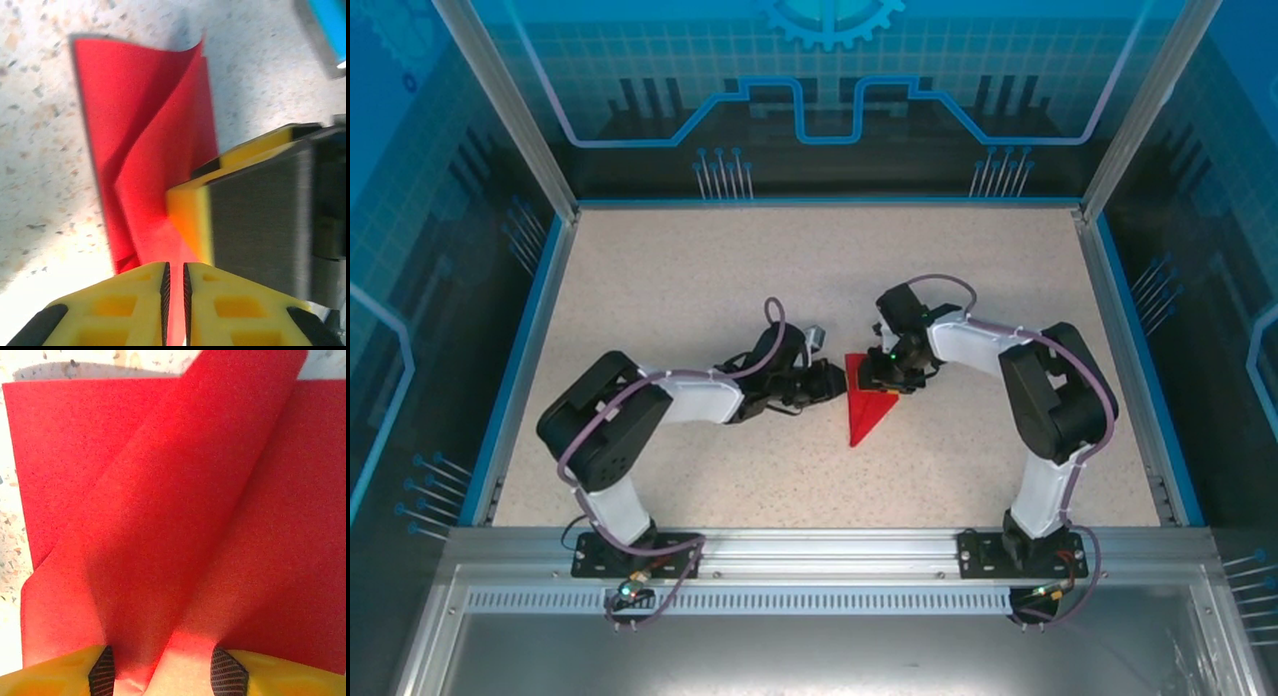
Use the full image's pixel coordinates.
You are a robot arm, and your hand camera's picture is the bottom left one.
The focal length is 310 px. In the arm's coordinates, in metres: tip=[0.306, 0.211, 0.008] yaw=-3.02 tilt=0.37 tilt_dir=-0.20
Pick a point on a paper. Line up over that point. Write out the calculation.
Paper: at (170, 509)
Where the gripper would land: (169, 657)
Gap right in the image ≈ 0.003 m
Gap up in the image ≈ 0.046 m
Image right, in the arm's axes = (cos(yaw), sin(yaw)) = (cos(-3.02), sin(-3.02)) = (-0.993, -0.121)
Image up, in the arm's axes = (-sin(yaw), cos(yaw)) = (0.121, -0.993)
Move = gap right × image right + gap up × image up = 0.003 × (-0.993, -0.121) + 0.046 × (0.121, -0.993) = (0.003, -0.046) m
Target = tip + move = (0.306, 0.211) + (0.003, -0.046) = (0.309, 0.165) m
Distance to move = √(0.003² + (-0.046)²) = 0.046 m
Already lined up (within 0.02 m)? 0.046 ≥ 0.02, so no
